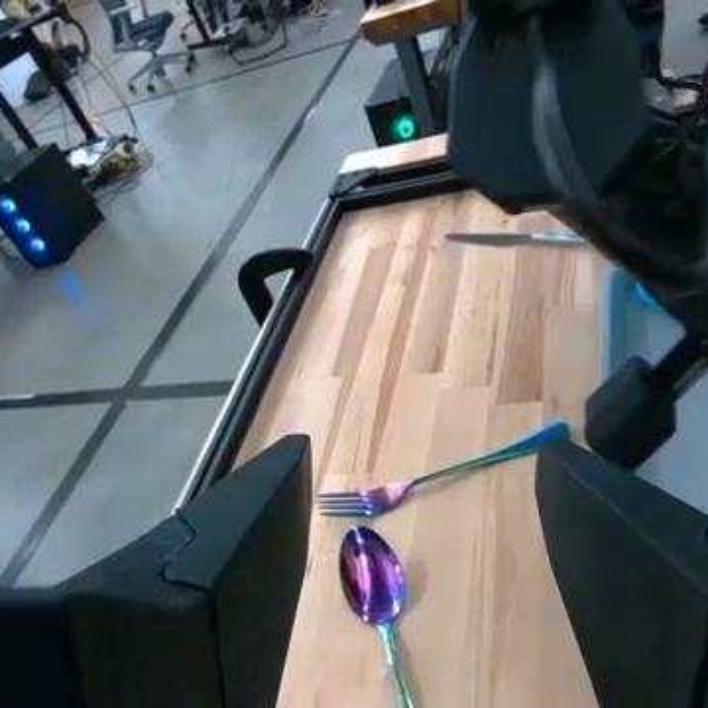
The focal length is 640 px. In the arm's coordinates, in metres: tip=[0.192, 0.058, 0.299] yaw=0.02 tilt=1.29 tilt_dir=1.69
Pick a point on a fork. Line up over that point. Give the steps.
Fork: at (435, 478)
Where the gripper would land: below the picture
Error right in the picture ≈ -0.063 m
Error up in the picture ≈ 0.266 m
Picture right, in the arm's axes = (cos(yaw), sin(yaw)) = (cos(0.02), sin(0.02)) = (1.000, 0.020)
Picture up, in the arm's axes = (-sin(yaw), cos(yaw)) = (-0.020, 1.000)
Move = error right × picture right + error up × picture up = -0.063 × (1.000, 0.020) + 0.266 × (-0.020, 1.000) = (-0.068, 0.265) m
Target = tip + move = (0.192, 0.058) + (-0.068, 0.265) = (0.124, 0.323) m
Distance to move = √((-0.068)² + 0.265²) = 0.274 m
Already lined up (within 0.02 m)? 0.274 ≥ 0.02, so no
